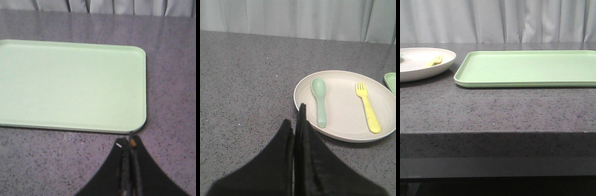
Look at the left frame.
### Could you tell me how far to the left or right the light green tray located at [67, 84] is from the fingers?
0.121 m left

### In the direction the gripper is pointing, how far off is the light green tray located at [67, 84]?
0.302 m

